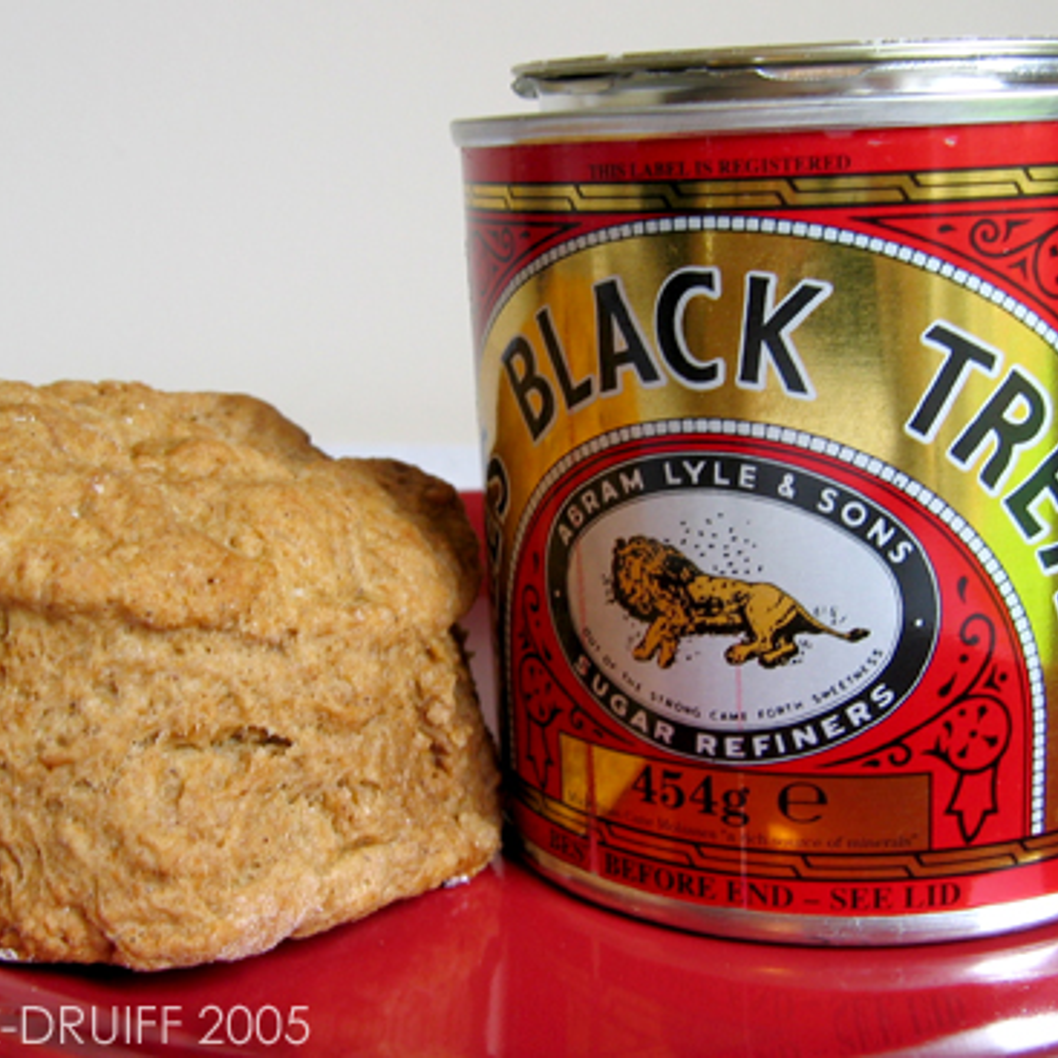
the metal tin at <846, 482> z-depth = 25.1 cm.
